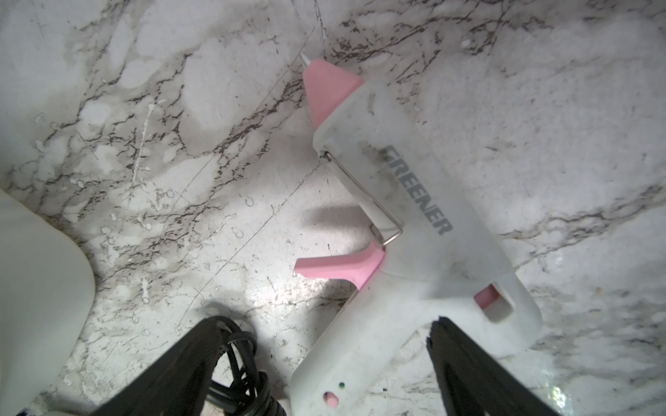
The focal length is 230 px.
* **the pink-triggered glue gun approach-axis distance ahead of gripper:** 1.9 cm
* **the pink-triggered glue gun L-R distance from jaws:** right by 4.9 cm
